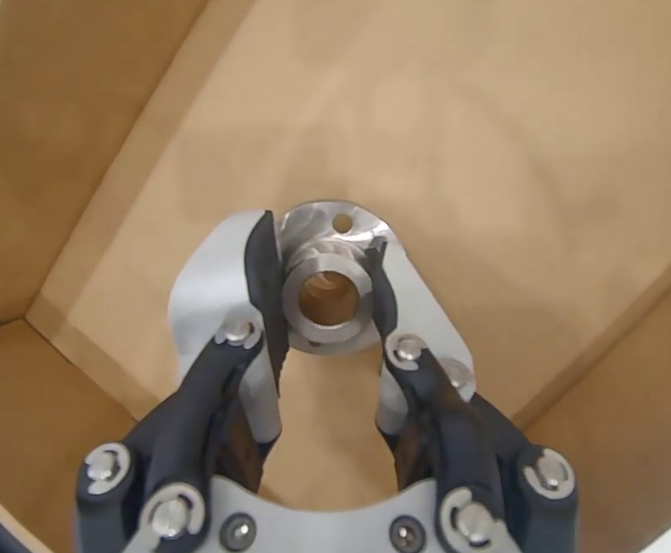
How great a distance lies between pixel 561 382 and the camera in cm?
15.7

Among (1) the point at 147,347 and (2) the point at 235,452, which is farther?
(1) the point at 147,347

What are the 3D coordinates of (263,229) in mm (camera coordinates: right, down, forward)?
(-22, -14, 122)

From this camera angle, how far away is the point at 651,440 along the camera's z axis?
0.12 m

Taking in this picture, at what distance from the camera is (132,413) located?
0.572ft

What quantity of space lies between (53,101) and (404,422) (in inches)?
5.35

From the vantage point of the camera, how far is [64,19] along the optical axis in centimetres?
10.0

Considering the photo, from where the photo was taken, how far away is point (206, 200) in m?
0.15

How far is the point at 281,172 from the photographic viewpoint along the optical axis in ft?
0.49

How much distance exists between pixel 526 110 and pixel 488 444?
11.2 centimetres

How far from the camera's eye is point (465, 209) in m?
0.15

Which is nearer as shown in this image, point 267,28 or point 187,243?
point 267,28

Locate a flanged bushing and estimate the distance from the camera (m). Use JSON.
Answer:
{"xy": [312, 223], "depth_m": 0.137}

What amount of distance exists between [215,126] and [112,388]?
0.401 ft

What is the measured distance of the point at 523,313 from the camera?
0.15m

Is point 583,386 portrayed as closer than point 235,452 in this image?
No

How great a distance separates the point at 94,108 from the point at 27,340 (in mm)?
103

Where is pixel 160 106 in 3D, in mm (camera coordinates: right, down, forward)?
(-67, -65, 147)
